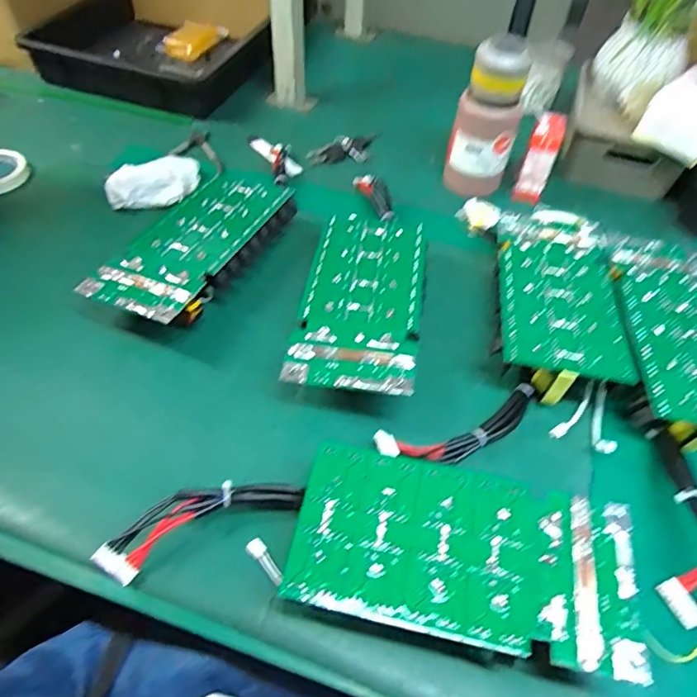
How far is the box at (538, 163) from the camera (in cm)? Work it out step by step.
Endpoints: (556, 112), (525, 202)
True size ≈ 14.3 cm
Apparent size = √((556 − 525)² + (202 − 112)²) = 95 px
Focal length ≈ 510 px
Depth = focal length × true size ÷ apparent size = 510 × 14.3 ÷ 95 = 76.8 cm
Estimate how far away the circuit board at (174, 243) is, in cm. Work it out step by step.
Endpoints: (74, 290), (293, 191)
True size ≈ 29.8 cm
Apparent size = √((293 − 74)² + (290 − 191)²) = 240 px
Depth = focal length × true size ÷ apparent size = 510 × 29.8 ÷ 240 = 63.3 cm
